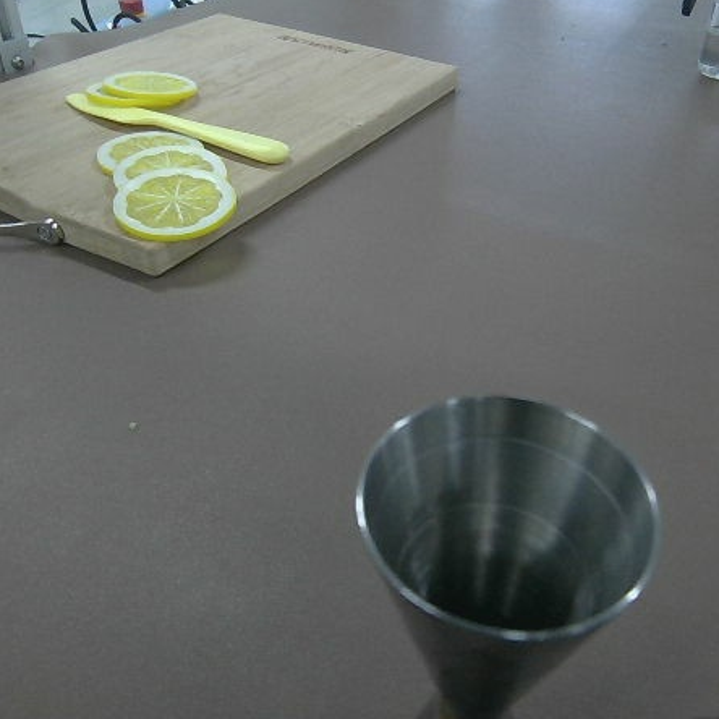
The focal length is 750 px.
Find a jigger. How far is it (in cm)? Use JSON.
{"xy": [509, 523], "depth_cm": 14.4}
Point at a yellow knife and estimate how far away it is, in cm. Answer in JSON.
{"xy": [250, 144], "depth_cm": 42.9}
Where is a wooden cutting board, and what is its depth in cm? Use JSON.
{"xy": [8, 148], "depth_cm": 42.7}
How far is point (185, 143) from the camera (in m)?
0.43
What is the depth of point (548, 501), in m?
0.14
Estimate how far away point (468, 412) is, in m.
0.14
